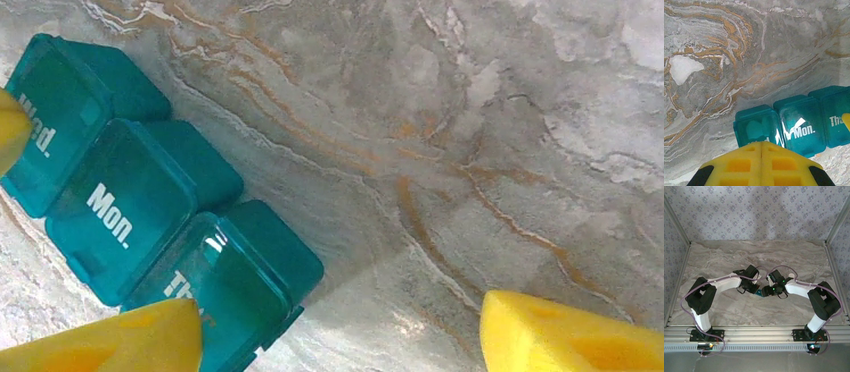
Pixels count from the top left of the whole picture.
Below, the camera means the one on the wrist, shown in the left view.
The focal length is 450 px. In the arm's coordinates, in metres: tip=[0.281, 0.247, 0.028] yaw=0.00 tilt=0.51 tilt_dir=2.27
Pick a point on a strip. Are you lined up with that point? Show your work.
Strip: pixel (141, 215)
Going straight down, the gripper lands at: (360, 292)
Error right in the image ≈ -0.042 m
Error up in the image ≈ 0.021 m
Image right, in the arm's axes = (cos(yaw), sin(yaw)) = (cos(0.00), sin(0.00)) = (1.000, 0.000)
Image up, in the arm's axes = (-sin(yaw), cos(yaw)) = (0.000, 1.000)
Move = error right × image right + error up × image up = -0.042 × (1.000, 0.000) + 0.021 × (0.000, 1.000) = (-0.042, 0.021) m
New position = tip + move = (0.281, 0.247) + (-0.042, 0.021) = (0.239, 0.268) m
Distance to move = √((-0.042)² + 0.021²) = 0.047 m
Lined up (within 0.02 m)? 0.047 ≥ 0.02, so no
